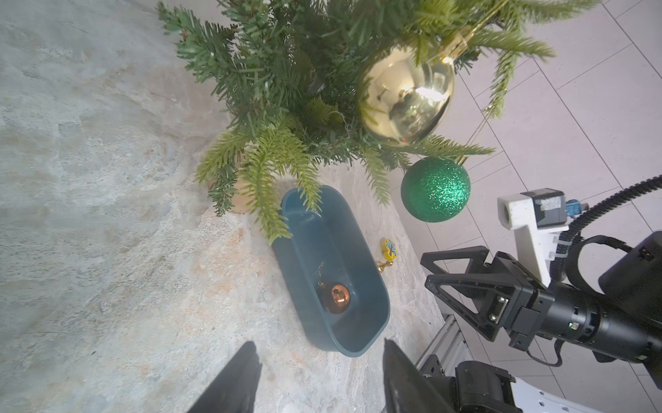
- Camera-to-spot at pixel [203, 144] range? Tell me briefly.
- It's 34.9 centimeters away.
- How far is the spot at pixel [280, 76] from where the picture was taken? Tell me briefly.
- I'd estimate 17.0 centimeters.
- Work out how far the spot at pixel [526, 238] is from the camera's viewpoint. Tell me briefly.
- That's 24.0 centimeters.
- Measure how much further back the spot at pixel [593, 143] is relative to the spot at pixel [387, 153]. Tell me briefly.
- Approximately 28.9 centimeters.
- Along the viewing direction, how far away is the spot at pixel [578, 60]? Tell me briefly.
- It's about 50.1 centimeters away.
